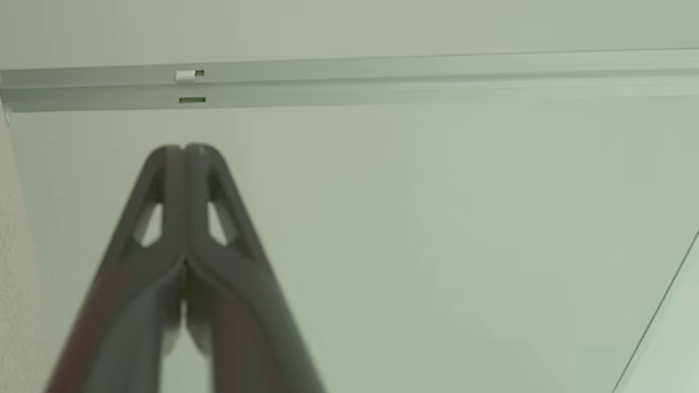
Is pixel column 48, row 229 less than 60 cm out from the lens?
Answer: No.
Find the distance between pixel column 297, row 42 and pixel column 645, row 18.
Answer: Roughly 35.6 cm.
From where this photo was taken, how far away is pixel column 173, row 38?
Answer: Roughly 65.2 cm.
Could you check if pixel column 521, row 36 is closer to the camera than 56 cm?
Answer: No.
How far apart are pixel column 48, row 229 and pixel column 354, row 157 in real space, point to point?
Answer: Roughly 42.7 cm.
